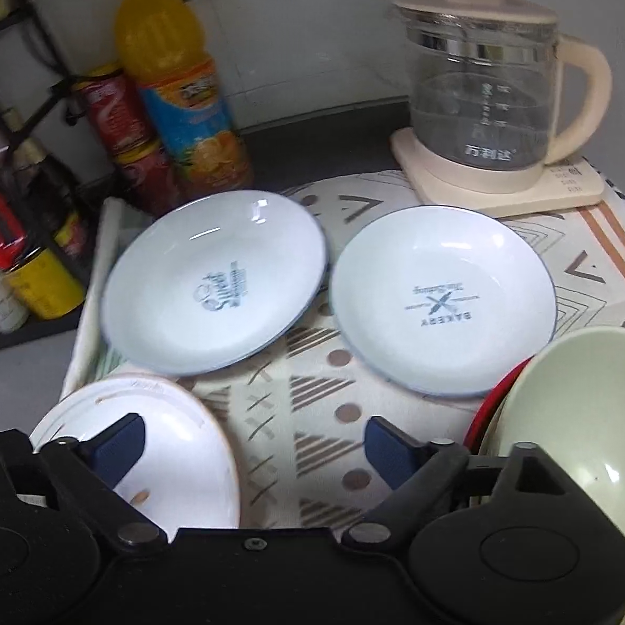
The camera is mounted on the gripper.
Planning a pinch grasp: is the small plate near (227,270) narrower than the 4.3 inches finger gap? no
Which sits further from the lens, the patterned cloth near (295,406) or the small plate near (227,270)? Probably the small plate.
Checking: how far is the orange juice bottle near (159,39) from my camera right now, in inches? Approximately 10.6 inches.
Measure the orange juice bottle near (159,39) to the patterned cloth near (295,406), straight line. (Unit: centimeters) The distance is about 32.4 centimeters.
